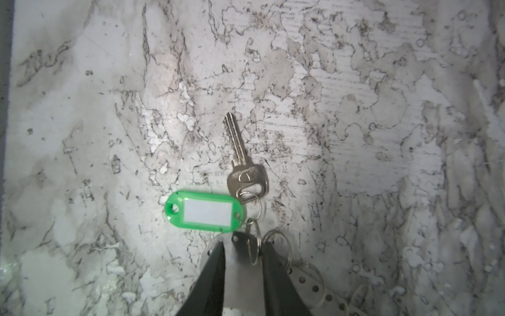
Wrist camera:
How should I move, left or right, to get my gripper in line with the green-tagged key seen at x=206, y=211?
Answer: Left, judging by the image.
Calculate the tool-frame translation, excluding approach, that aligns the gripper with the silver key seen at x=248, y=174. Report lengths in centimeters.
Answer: The gripper should go 0.3 centimeters to the right and 2.6 centimeters up.
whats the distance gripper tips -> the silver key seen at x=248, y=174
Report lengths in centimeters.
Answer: The gap is 4.0 centimeters.
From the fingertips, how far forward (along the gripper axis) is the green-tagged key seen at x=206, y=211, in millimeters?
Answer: Something like 20 millimeters.
